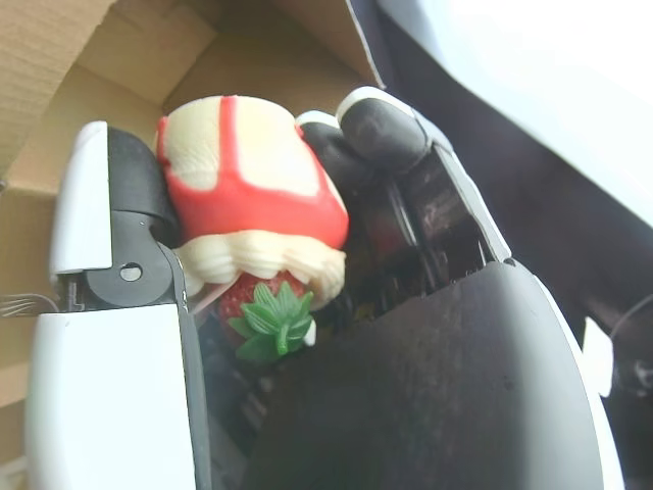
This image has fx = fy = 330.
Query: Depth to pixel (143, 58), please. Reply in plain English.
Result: The depth at pixel (143, 58) is 10.9 inches.
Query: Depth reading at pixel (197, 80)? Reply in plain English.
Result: Pixel (197, 80) has a depth from the camera of 12.2 inches.
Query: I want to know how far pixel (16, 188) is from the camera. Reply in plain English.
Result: In this image, the depth of pixel (16, 188) is roughly 4.5 inches.
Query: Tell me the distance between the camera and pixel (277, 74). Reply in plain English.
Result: The range from the camera to pixel (277, 74) is 11.2 inches.
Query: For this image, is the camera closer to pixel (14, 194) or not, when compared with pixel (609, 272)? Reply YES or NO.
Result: YES
